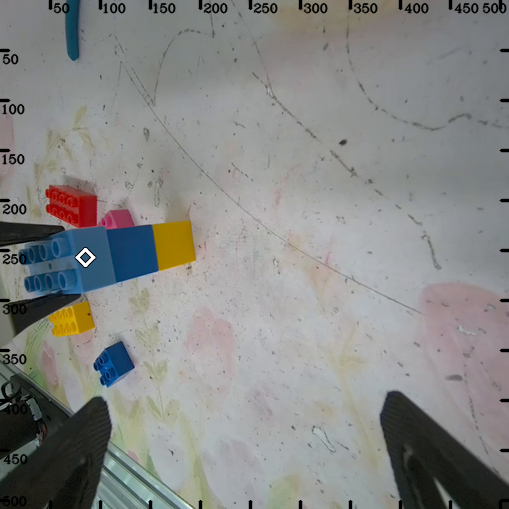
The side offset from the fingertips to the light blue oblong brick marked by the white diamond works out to 0.085 meters to the left.
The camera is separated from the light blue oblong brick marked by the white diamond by 0.152 meters.
